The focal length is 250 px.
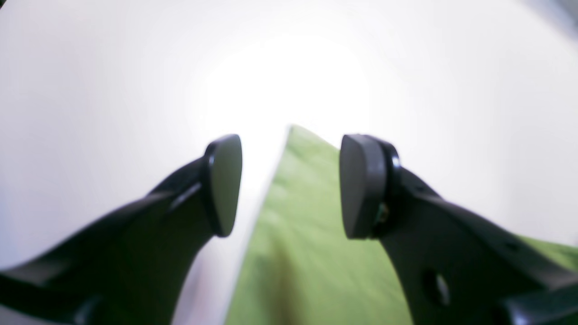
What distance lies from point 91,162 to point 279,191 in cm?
16.6

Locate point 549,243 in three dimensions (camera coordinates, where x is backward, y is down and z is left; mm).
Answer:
(-268, 88, -285)

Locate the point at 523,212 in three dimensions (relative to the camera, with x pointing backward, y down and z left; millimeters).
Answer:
(-276, 54, -261)

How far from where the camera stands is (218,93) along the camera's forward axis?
252mm

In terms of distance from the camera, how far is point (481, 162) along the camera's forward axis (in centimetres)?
28.8

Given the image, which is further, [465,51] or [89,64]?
[465,51]

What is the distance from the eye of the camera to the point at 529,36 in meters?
0.387

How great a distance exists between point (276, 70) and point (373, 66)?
122 mm

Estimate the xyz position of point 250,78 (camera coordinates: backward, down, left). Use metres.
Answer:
(-0.264, -0.093, 0.047)

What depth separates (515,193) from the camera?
0.283m

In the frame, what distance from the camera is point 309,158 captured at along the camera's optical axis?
0.252 metres

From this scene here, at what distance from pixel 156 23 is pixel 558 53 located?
23.42 inches

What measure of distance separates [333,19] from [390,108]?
135 mm

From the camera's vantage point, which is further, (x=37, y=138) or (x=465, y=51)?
(x=465, y=51)

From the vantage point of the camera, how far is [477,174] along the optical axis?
0.282m

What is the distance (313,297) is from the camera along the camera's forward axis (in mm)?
212

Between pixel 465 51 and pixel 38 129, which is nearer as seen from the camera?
pixel 38 129

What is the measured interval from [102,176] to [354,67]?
28.4 cm

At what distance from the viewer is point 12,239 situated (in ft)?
0.606

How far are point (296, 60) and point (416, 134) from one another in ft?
0.533

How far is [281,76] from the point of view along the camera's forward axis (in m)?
0.272
